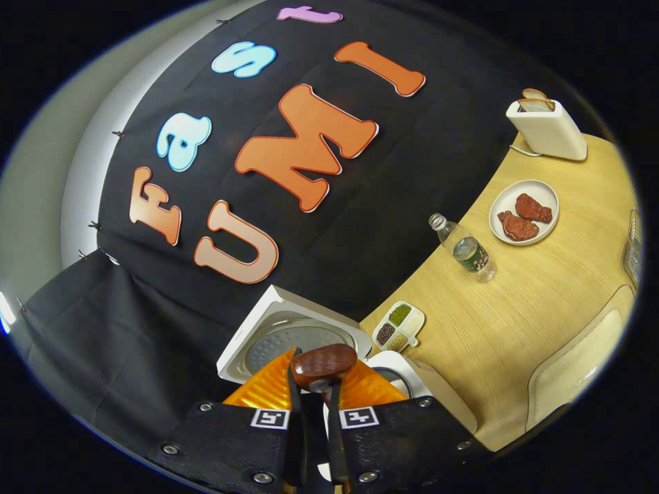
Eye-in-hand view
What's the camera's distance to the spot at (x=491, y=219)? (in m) 0.452 metres, roughly.
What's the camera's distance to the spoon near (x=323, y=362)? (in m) 0.095 metres, roughly.
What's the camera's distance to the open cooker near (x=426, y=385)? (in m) 0.224 metres, roughly.
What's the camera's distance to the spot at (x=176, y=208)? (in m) 0.661 metres, roughly.
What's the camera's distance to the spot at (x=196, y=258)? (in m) 0.751 metres, roughly.
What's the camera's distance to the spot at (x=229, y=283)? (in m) 0.794 metres, roughly.
